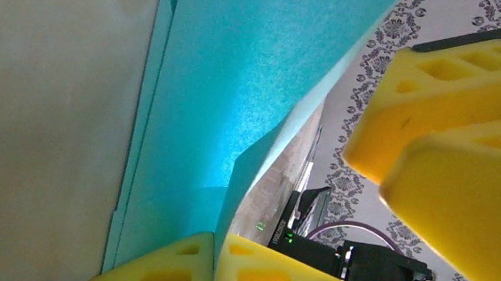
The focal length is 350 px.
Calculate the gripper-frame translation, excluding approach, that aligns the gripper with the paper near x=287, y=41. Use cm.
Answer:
1.5 cm to the right and 5.6 cm up
